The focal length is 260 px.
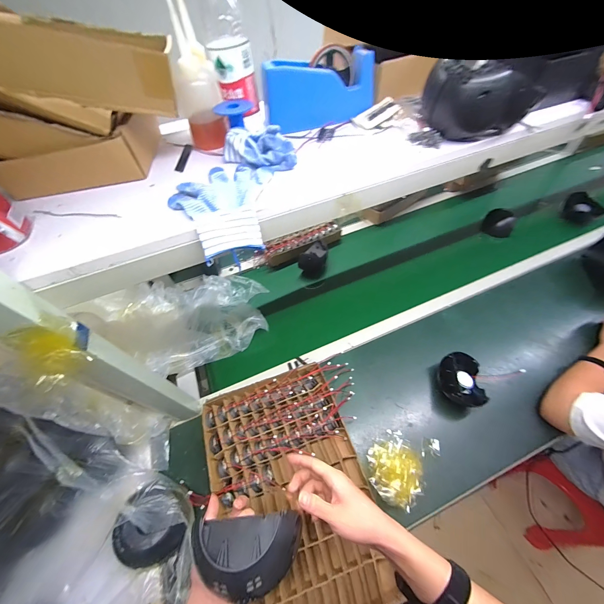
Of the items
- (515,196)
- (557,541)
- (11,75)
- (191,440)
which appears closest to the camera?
(11,75)

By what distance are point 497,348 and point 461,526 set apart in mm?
926

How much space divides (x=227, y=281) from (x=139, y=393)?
0.485m

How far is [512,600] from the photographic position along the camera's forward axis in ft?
3.317

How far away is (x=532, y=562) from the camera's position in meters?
1.003

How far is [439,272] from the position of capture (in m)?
0.944

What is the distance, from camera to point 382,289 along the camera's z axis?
3.021ft

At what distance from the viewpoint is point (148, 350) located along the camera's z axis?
0.719 m

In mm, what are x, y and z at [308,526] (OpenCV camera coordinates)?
(14, 464, 541)

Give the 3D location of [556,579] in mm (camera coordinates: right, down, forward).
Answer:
(916, 1001, 942)

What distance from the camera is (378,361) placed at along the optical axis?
29.87 inches

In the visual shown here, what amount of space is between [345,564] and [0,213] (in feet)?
2.537

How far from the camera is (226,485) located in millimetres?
561

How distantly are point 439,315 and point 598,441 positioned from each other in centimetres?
41.7

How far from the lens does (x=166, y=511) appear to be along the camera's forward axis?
0.508 m

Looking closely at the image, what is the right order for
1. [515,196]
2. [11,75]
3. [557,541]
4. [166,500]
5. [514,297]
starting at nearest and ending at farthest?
1. [11,75]
2. [166,500]
3. [514,297]
4. [557,541]
5. [515,196]

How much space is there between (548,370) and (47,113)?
1.134 meters

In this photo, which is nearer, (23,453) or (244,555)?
(244,555)

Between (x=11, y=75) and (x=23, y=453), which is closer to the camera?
(x=11, y=75)

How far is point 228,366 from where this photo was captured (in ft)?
2.759

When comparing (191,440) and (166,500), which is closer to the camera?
(166,500)

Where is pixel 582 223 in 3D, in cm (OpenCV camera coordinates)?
(105.7, -29.8, 98.6)

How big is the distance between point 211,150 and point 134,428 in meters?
0.600
